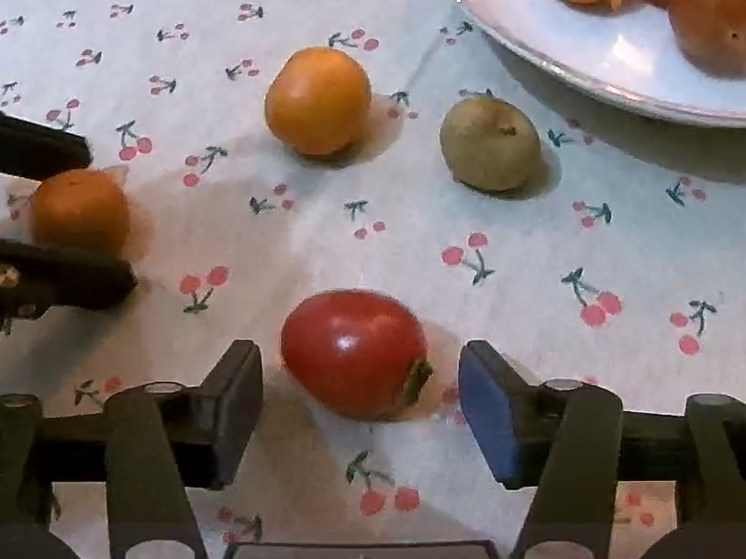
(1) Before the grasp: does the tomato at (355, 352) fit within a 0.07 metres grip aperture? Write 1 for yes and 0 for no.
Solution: 1
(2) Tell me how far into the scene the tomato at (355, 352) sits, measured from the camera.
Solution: 13.2 centimetres
